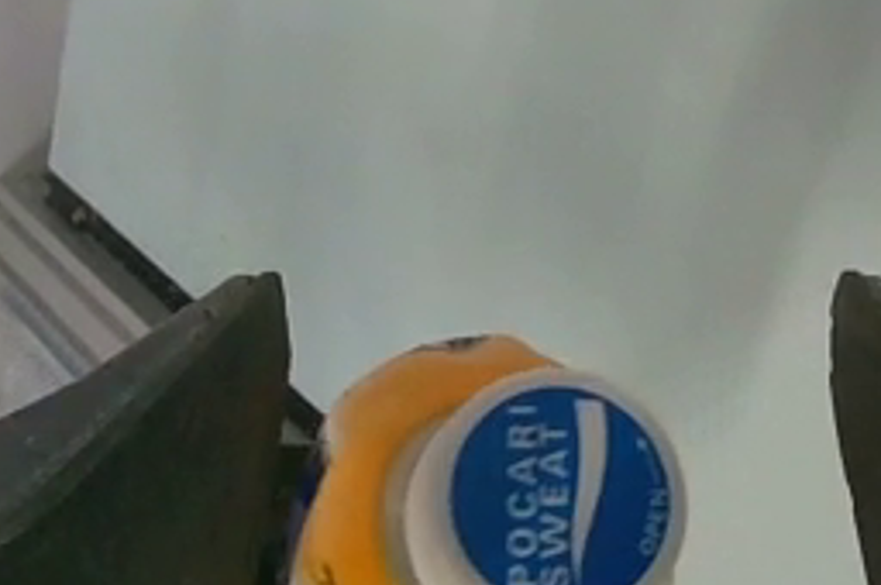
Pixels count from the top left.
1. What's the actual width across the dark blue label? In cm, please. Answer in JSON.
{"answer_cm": 2.6}
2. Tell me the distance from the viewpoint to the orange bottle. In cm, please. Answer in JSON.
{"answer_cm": 16.0}
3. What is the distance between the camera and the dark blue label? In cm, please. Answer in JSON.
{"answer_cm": 16.2}
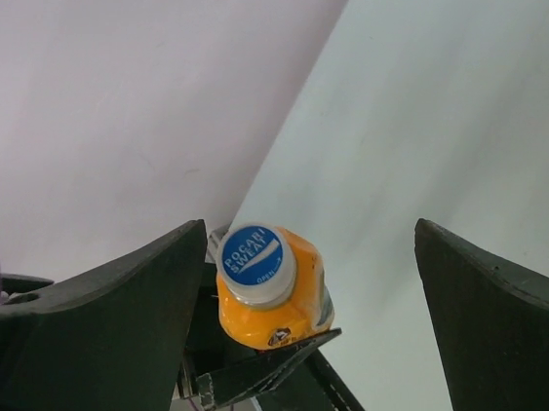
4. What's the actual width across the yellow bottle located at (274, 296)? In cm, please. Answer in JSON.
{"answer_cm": 5.5}
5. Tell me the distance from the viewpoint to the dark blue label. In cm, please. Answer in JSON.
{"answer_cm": 16.0}
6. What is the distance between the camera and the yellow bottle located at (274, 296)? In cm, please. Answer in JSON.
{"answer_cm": 16.4}
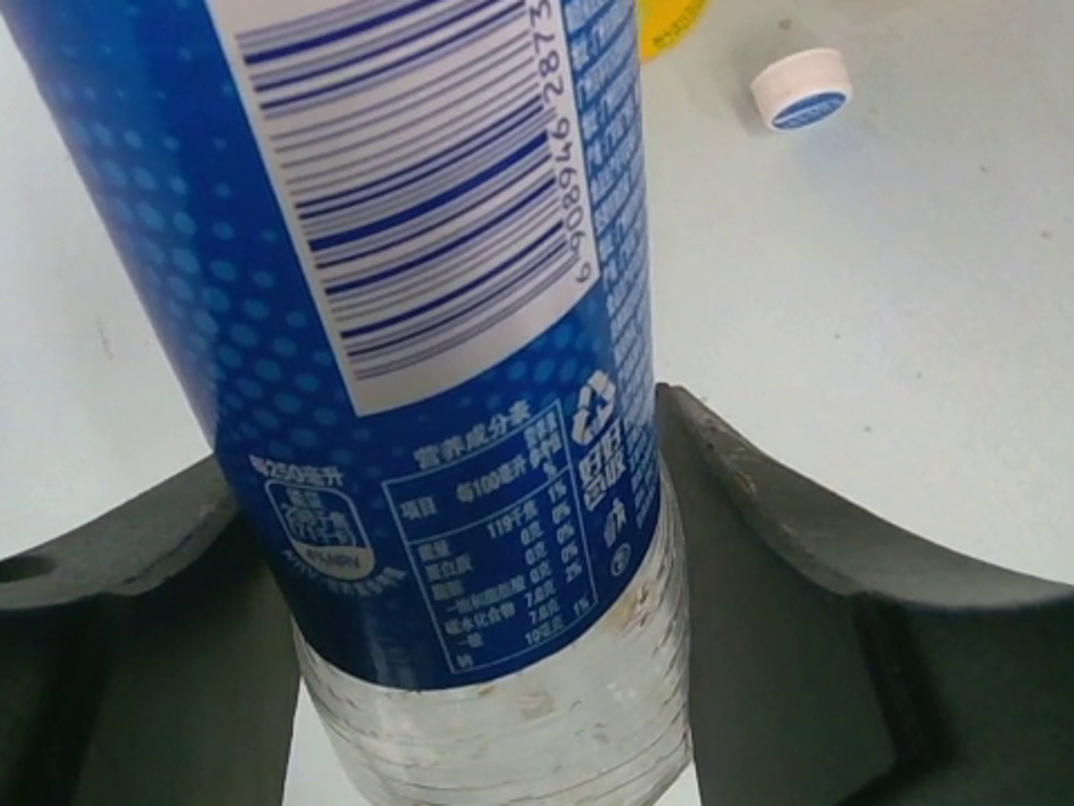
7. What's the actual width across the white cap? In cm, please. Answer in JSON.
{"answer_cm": 3.0}
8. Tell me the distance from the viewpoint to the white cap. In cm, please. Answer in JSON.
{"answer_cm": 28.0}
